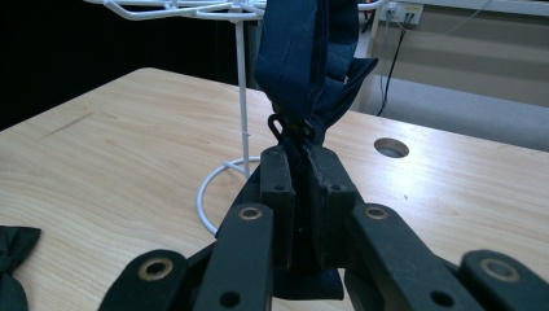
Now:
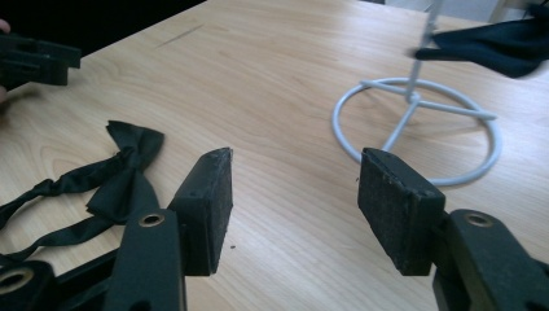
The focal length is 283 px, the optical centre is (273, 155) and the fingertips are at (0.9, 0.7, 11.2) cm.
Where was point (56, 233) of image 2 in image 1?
out of view
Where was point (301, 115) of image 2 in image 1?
[172, 197]
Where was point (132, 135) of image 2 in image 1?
[3, 237]
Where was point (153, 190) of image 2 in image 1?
[22, 288]
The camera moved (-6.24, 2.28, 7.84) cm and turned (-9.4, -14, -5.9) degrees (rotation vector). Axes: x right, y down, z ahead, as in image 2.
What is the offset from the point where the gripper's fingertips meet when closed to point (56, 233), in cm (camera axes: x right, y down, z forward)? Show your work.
In image 1: out of view, so can't triangulate
Estimated depth ~ 19.4 cm
Right of the camera ~ -15.1 cm
Down from the camera ~ 5.5 cm
Offset = (right, down, depth) - fingertips = (-15.1, 5.5, 19.4) - (0.9, 0.7, 11.2) = (-16.0, 4.8, 8.2) cm
Between the fingers? no
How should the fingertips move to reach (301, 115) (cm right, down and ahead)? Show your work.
In image 1: (172, 197)
Lens distortion: small
With the camera's turn undone = (172, 197) rotated by (9.4, 14, 5.9) degrees = (244, 143)
Parallax in x = 244 - 301 = -57 px
Pixels from centre = 244 - 273 = -29 px
Depth = (focal length * move right - pixels from centre * move ahead) / parallax = (283 * (-6.24) - (-29) * 7.84) / (-57) = (-1765.92 - (-227.36)) / (-57) = -1538.56 / (-57) = 27.0 cm
Right of the camera = (x - centre x) * depth / focal length = (301 - 273) * 27.0 / 283 = 2.7 cm
Down from the camera = (y - centre y) * depth / focal length = (115 - 155) * 27.0 / 283 = -3.8 cm
Offset = (right, down, depth) - fingertips = (2.7, -3.8, 27.0) - (0.9, 0.7, 11.2) = (1.8, -4.5, 15.8) cm
Between the fingers? no
